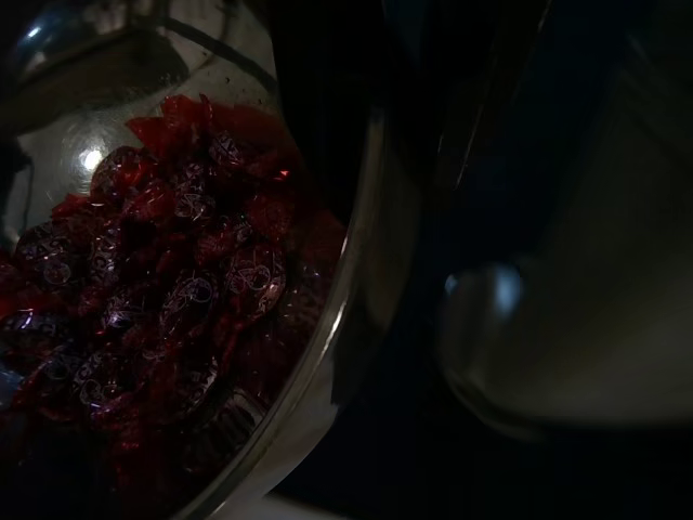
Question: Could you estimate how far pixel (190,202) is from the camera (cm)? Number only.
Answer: 16.0

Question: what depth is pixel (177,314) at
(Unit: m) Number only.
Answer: 0.165

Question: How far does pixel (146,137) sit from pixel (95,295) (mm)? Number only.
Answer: 67

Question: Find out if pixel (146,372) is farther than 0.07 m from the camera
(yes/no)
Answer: yes

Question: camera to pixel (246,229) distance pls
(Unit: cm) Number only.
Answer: 18.4

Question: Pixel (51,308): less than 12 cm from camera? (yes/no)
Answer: no

